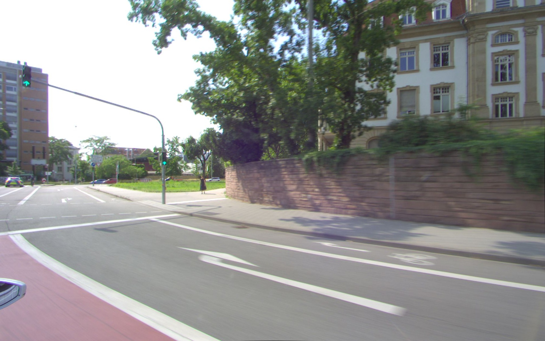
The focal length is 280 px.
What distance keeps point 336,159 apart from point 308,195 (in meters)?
2.32

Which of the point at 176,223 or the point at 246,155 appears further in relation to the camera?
the point at 246,155

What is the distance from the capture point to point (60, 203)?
16.9 m

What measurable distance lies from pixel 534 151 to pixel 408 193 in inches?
133

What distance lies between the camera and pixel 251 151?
17757mm

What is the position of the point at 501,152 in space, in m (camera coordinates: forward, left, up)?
(7.97, -6.54, 0.63)

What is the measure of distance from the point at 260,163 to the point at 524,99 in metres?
25.1

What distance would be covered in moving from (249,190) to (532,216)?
1274 centimetres

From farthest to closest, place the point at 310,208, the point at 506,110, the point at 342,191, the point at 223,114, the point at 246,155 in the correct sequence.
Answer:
the point at 506,110
the point at 246,155
the point at 223,114
the point at 310,208
the point at 342,191

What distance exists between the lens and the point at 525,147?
756 centimetres

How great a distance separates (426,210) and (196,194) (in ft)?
59.8

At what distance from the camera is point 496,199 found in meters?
8.05

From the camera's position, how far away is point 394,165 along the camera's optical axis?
32.1 feet

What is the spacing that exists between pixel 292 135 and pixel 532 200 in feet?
26.4

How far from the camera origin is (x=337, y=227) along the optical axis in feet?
28.7

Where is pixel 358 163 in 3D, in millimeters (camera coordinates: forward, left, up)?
(10738, -3316, 466)

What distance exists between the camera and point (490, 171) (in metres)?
8.11

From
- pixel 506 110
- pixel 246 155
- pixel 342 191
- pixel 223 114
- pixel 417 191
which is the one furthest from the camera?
pixel 506 110

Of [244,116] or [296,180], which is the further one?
[244,116]

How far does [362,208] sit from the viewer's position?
10625 mm

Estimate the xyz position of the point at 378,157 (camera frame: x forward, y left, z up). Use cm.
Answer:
(1008, -382, 62)

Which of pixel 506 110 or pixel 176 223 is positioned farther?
pixel 506 110

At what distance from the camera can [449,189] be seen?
876 centimetres
